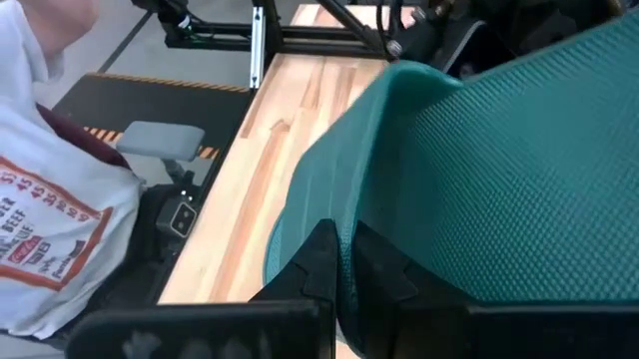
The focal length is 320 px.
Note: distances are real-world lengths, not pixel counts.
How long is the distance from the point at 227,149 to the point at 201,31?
0.365m

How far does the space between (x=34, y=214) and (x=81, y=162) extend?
119 mm

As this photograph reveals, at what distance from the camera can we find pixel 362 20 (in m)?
0.734

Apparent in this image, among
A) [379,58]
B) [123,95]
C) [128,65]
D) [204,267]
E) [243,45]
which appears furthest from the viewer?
[128,65]

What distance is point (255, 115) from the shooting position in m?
0.629

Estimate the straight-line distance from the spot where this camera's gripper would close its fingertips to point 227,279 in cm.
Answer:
39.7

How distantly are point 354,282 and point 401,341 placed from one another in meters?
0.032

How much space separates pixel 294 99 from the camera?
63.7 cm

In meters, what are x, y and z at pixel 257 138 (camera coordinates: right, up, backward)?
(-0.110, 0.073, -0.595)

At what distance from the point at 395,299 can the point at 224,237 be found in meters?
0.466

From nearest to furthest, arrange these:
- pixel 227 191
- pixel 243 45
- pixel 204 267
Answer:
pixel 204 267
pixel 227 191
pixel 243 45

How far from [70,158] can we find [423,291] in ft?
2.278

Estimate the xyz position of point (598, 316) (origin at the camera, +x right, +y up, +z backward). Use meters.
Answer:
(0.031, -0.015, -0.036)

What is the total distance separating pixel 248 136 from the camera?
23.69 inches

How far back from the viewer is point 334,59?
0.685m

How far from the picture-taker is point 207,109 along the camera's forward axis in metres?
1.648

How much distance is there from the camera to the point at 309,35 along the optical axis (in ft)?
2.341

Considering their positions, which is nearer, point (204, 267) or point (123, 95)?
point (204, 267)

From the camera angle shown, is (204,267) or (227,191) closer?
(204,267)

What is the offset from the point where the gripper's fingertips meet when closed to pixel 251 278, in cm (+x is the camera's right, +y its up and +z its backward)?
(-10.3, -12.3, -34.6)

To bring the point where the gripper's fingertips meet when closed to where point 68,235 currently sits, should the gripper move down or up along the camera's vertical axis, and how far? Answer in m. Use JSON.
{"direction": "down", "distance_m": 0.085}

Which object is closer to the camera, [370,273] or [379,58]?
[370,273]

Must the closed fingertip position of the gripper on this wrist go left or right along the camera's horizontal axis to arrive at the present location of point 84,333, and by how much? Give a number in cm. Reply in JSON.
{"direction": "left", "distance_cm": 3.6}

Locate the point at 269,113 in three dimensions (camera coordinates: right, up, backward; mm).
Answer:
(-92, 124, -625)

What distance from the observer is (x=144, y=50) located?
2049mm

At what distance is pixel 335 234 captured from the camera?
93 millimetres

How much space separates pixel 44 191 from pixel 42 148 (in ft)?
0.239
